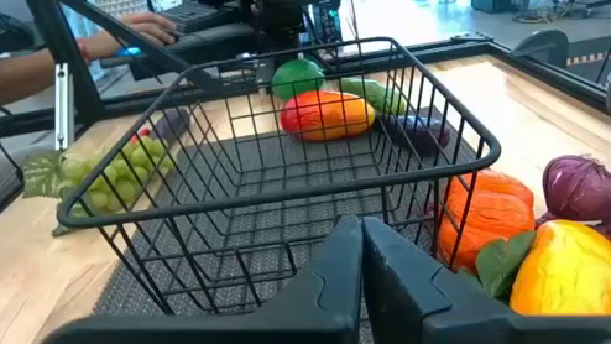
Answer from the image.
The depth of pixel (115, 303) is 32.1 centimeters.
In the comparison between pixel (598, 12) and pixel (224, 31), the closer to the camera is pixel (224, 31).
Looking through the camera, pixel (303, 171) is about 45.0 centimeters away.
